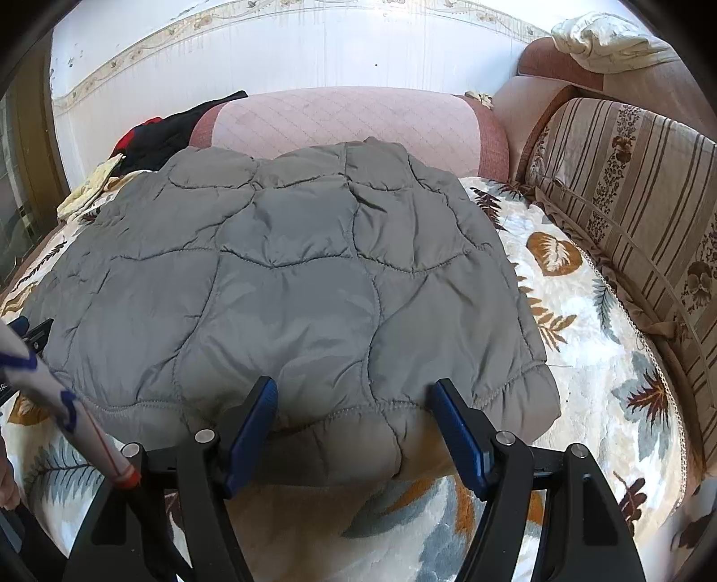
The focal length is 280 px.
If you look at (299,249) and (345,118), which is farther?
(345,118)

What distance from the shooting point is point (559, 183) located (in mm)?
414

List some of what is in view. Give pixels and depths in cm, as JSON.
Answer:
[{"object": "jacket", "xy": [286, 286], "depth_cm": 14.8}, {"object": "pink cushion", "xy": [350, 121], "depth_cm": 49.2}]

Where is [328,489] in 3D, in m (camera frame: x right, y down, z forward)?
(-0.016, 0.113, 0.145)

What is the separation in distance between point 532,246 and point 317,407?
393 millimetres

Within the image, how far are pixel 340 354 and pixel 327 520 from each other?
107 millimetres

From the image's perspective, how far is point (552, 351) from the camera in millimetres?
215

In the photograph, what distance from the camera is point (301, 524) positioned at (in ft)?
0.418

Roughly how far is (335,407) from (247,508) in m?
0.101

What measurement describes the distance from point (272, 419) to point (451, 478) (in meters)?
0.127

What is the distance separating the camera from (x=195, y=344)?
0.399 feet

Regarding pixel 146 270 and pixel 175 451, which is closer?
pixel 175 451

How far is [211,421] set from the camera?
109 millimetres

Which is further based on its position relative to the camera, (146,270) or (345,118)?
(345,118)

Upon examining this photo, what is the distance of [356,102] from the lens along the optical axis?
0.488 metres

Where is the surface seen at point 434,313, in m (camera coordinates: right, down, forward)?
(0.045, 0.002, 0.152)

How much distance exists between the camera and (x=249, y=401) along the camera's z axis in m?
0.091

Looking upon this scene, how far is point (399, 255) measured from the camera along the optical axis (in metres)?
0.182
